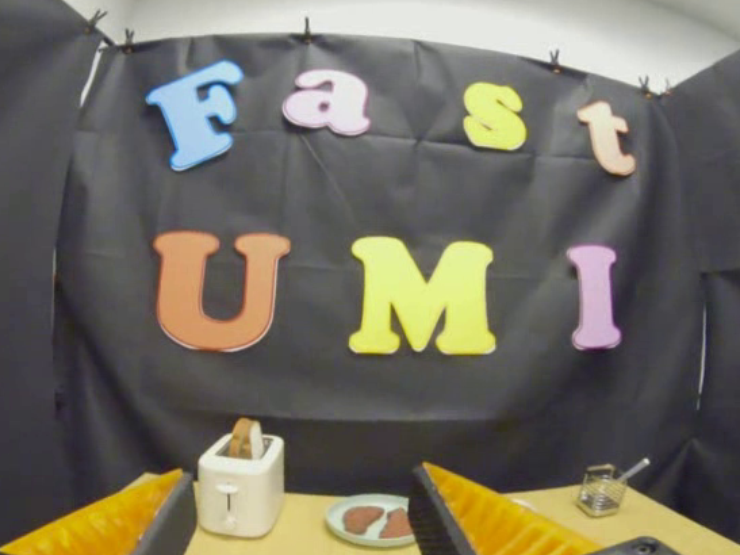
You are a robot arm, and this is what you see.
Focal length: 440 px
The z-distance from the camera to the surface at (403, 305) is 1062 mm.
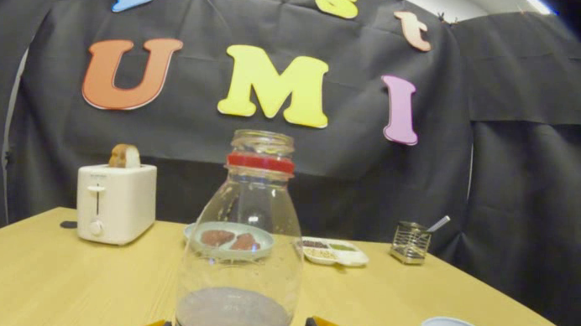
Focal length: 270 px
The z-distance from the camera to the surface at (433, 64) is 1079 mm.
